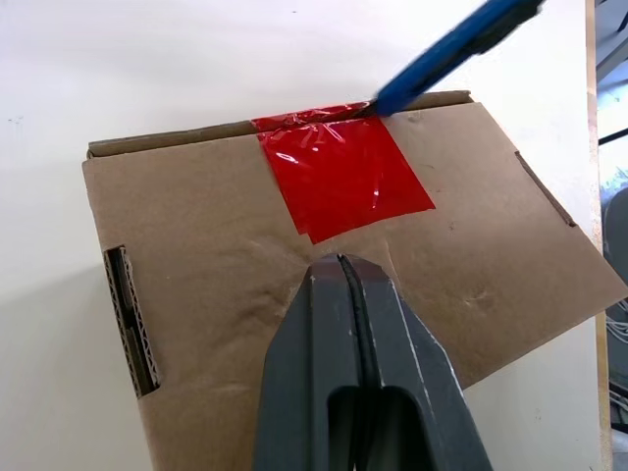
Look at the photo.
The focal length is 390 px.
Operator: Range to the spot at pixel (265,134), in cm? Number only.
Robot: 12.1
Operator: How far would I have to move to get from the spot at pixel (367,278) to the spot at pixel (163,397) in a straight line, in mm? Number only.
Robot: 50
